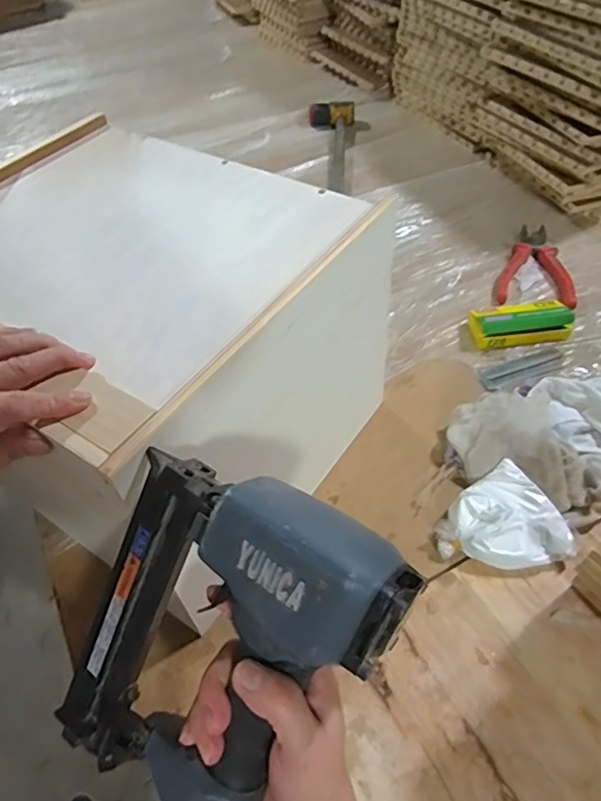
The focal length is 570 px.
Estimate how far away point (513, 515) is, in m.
0.547
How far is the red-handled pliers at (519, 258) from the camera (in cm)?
85.5
